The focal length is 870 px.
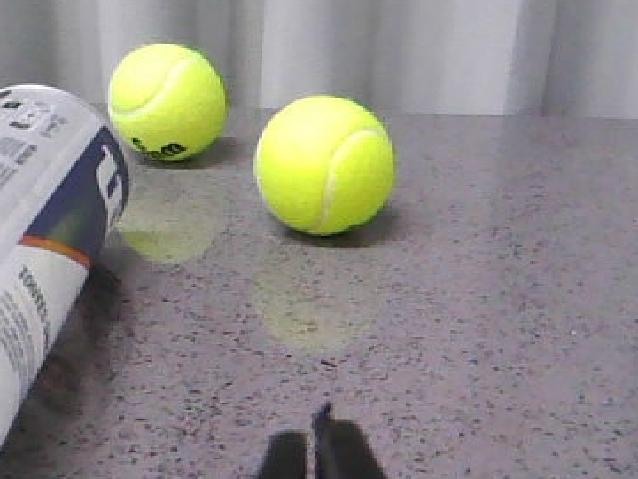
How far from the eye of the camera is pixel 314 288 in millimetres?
373

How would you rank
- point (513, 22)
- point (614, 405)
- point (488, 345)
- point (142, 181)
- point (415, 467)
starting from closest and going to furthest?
1. point (415, 467)
2. point (614, 405)
3. point (488, 345)
4. point (142, 181)
5. point (513, 22)

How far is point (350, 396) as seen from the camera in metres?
0.297

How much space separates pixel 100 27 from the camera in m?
0.641

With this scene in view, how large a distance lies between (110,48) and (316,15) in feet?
0.502

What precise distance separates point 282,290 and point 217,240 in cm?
6.0

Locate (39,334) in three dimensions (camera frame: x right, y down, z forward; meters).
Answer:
(-0.081, 0.028, 0.252)

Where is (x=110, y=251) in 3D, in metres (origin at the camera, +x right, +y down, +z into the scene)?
(-0.095, 0.005, 0.396)

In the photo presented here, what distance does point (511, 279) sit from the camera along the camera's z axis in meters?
0.393

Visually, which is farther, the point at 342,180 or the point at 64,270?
the point at 342,180

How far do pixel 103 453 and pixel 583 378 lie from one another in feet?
0.563

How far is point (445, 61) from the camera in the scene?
667mm

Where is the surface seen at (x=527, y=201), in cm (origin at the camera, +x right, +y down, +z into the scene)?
(11.6, -2.1, 49.2)

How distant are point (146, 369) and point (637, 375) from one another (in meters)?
0.178

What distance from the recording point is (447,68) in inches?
26.33

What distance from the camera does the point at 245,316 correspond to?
1.136 feet

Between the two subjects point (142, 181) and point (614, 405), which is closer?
point (614, 405)

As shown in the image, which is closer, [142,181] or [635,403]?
[635,403]

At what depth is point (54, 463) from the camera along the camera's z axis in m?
0.257

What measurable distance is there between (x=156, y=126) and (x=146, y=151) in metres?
0.021

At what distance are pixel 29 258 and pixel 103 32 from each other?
0.419m

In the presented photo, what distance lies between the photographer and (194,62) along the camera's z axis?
504 mm

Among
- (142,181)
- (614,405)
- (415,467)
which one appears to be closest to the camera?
(415,467)
